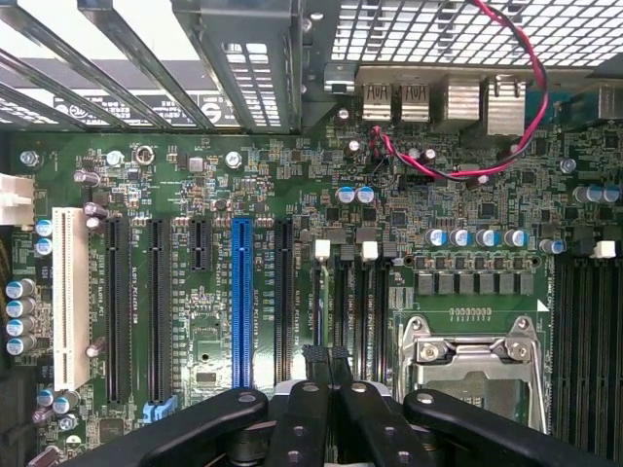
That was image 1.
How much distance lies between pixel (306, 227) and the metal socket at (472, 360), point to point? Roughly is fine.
I'd say 4 in.
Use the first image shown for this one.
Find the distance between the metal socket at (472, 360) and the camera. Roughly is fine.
Approximately 7 in.
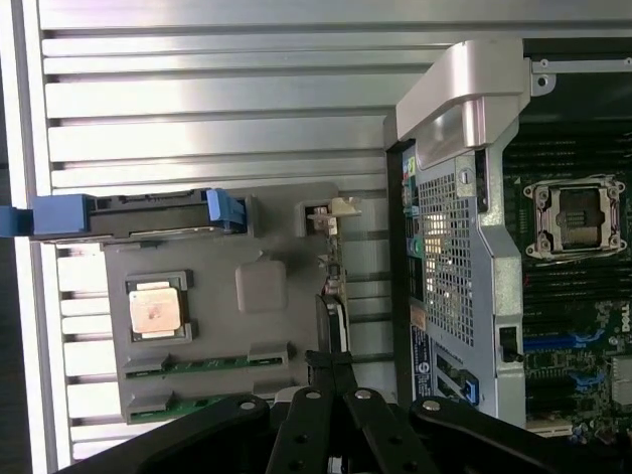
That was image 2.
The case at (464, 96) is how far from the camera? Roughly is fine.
It's about 9 in away.
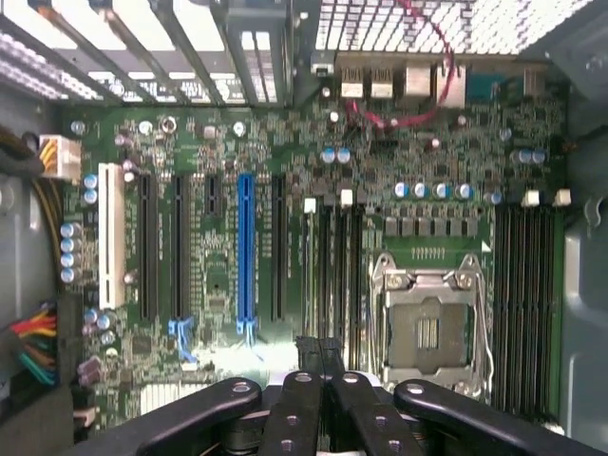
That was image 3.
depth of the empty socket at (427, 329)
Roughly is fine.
I'd estimate 9 in.
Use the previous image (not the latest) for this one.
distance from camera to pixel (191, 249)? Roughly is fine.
Somewhere near 14 in.
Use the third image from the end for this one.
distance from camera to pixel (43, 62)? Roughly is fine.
Maybe 4 in.
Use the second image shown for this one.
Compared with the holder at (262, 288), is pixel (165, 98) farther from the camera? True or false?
True
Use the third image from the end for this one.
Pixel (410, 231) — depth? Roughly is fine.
Looks like 8 in.
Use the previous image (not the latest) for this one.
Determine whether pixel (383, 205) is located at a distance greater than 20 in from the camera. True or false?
False
